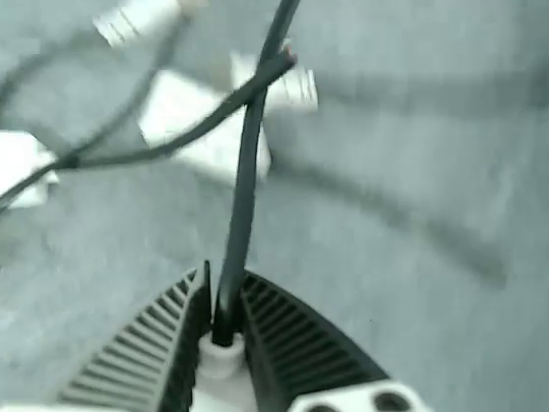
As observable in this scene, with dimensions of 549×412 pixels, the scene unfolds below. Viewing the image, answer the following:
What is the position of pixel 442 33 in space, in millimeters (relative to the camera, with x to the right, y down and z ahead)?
(87, -90, 234)

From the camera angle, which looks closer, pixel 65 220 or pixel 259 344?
pixel 259 344

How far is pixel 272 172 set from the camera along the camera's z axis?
0.710 ft

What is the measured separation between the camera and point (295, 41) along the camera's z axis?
0.226m

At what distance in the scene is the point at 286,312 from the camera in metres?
0.107

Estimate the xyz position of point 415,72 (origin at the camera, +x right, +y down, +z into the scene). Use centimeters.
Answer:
(7.3, -6.9, 23.1)

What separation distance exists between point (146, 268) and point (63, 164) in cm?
6.2

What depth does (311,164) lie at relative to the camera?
21.9 cm

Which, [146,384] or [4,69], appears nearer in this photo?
[146,384]

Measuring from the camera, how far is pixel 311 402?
0.074 m

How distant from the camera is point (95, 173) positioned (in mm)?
207

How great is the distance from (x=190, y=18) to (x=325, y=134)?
9.0cm

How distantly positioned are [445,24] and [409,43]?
0.022 meters

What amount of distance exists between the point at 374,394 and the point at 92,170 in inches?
6.79

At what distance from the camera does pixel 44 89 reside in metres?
0.209

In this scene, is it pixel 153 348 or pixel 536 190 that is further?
pixel 536 190

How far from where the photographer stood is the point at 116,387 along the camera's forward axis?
0.261ft

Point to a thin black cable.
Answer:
(241, 197)
